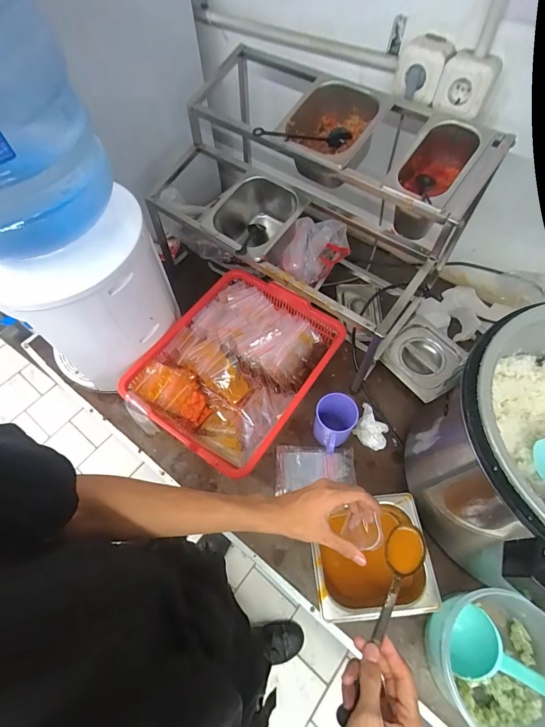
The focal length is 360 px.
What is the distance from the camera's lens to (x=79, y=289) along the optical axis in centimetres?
53.1

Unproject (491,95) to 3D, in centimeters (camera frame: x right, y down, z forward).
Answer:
(38.3, -46.7, 62.2)

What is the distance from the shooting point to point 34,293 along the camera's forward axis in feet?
1.69

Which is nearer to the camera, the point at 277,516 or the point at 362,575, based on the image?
the point at 277,516

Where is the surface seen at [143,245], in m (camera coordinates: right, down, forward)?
(-0.217, -0.198, 0.600)

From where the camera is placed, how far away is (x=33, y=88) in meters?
0.38

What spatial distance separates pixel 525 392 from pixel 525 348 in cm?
7.6

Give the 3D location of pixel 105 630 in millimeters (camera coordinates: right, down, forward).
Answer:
(-135, 216, 288)

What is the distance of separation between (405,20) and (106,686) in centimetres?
97.6

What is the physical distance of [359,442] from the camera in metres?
0.73

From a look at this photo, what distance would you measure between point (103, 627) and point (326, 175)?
0.73 metres

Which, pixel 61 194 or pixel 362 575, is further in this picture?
pixel 362 575

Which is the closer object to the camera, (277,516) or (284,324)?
(277,516)

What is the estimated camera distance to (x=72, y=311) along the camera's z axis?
54.8cm

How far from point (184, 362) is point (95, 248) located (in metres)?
0.29

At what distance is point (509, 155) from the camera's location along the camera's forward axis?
2.134ft

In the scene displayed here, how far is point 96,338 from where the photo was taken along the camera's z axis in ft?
2.02

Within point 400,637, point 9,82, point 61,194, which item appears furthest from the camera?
point 400,637

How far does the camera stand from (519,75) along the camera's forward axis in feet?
1.92

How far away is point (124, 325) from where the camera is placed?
0.63 meters

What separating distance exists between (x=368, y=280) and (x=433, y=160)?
0.31 metres

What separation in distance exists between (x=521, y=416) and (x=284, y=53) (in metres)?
0.84

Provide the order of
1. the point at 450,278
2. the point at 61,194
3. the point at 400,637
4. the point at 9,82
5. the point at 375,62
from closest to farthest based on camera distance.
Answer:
1. the point at 9,82
2. the point at 61,194
3. the point at 400,637
4. the point at 375,62
5. the point at 450,278
